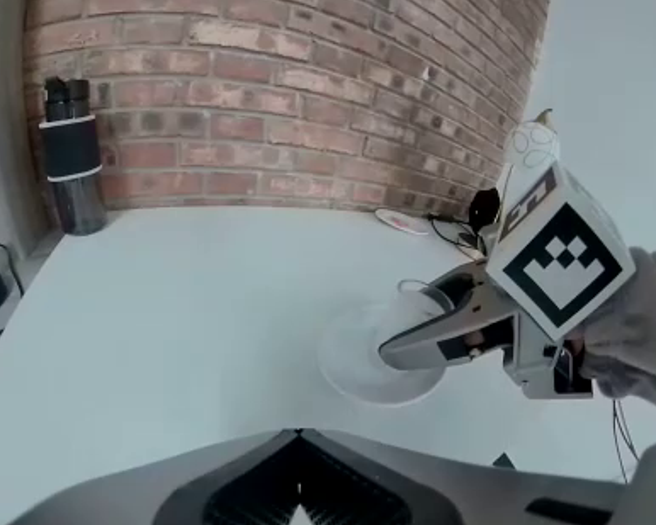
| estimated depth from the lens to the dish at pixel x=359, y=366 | 0.239 meters |
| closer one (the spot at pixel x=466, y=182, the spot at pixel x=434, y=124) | the spot at pixel x=434, y=124 |
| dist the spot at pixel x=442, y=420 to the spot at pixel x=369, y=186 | 0.606 meters |
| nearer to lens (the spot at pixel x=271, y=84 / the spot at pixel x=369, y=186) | the spot at pixel x=271, y=84 |
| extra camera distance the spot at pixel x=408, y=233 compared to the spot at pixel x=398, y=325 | 0.443 meters |
